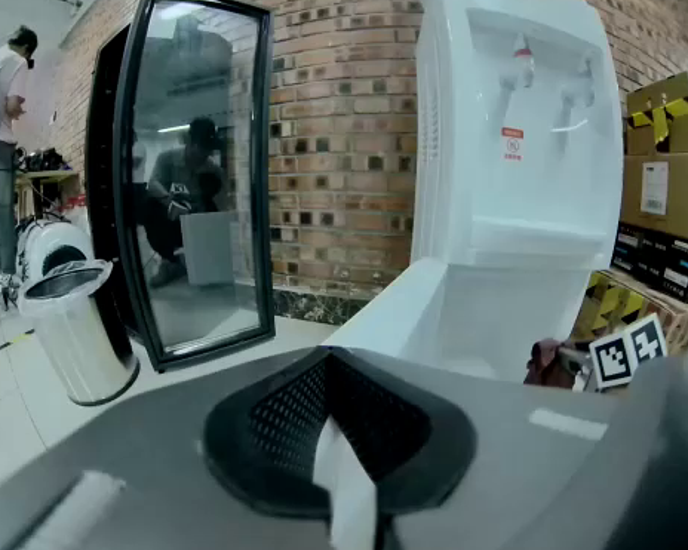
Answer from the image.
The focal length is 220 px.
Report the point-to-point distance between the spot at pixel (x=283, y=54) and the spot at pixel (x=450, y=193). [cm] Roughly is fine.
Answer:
Approx. 77 centimeters.
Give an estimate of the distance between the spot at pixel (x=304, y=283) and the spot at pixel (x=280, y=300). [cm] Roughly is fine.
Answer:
Approx. 12 centimeters.
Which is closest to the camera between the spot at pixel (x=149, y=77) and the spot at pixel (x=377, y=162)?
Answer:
The spot at pixel (x=149, y=77).
